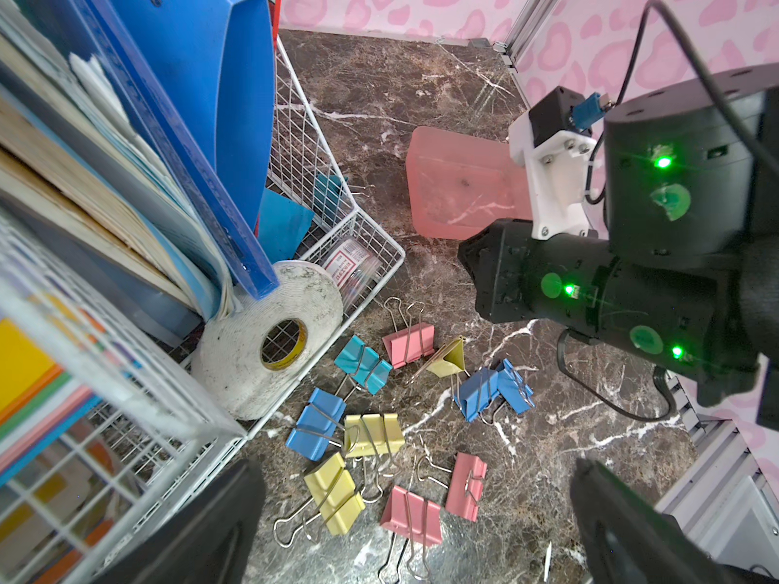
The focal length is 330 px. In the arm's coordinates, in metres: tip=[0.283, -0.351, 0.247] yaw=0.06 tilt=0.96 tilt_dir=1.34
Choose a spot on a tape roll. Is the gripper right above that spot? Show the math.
Tape roll: pixel (248, 375)
Where the gripper would land: (320, 460)
Gap right in the image ≈ -0.063 m
Gap up in the image ≈ 0.052 m
Image right, in the arm's axes = (cos(yaw), sin(yaw)) = (cos(0.06), sin(0.06)) = (0.998, 0.060)
Image up, in the arm's axes = (-sin(yaw), cos(yaw)) = (-0.060, 0.998)
Move = gap right × image right + gap up × image up = -0.063 × (0.998, 0.060) + 0.052 × (-0.060, 0.998) = (-0.066, 0.048) m
Goal = tip + move = (0.283, -0.351) + (-0.066, 0.048) = (0.217, -0.303) m
Distance to move = √((-0.066)² + 0.048²) = 0.082 m
Lined up (within 0.02 m)? 0.082 ≥ 0.02, so no
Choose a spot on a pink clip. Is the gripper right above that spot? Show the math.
Pink clip: pixel (410, 512)
Where the gripper would land: (320, 460)
Gap right in the image ≈ 0.083 m
Gap up in the image ≈ -0.041 m
Image right, in the arm's axes = (cos(yaw), sin(yaw)) = (cos(0.06), sin(0.06)) = (0.998, 0.060)
Image up, in the arm's axes = (-sin(yaw), cos(yaw)) = (-0.060, 0.998)
Move = gap right × image right + gap up × image up = 0.083 × (0.998, 0.060) + (-0.041) × (-0.060, 0.998) = (0.085, -0.036) m
Goal = tip + move = (0.283, -0.351) + (0.085, -0.036) = (0.368, -0.387) m
Distance to move = √(0.085² + (-0.036)²) = 0.092 m
Lined up (within 0.02 m)? 0.092 ≥ 0.02, so no
